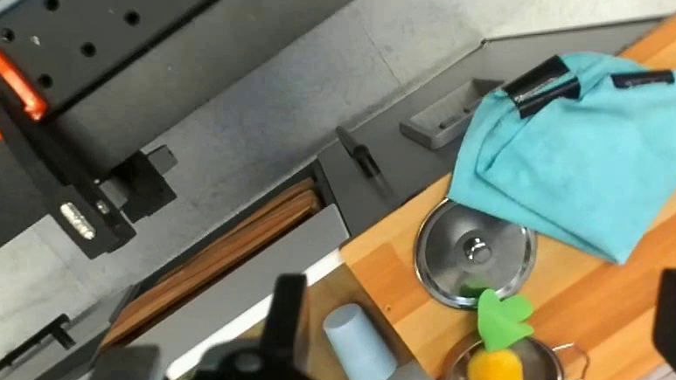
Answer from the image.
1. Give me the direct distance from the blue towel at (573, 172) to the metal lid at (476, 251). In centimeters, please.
9.4 cm
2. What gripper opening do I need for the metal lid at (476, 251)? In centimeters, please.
9.4 cm
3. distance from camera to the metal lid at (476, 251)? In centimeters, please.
49.9 cm
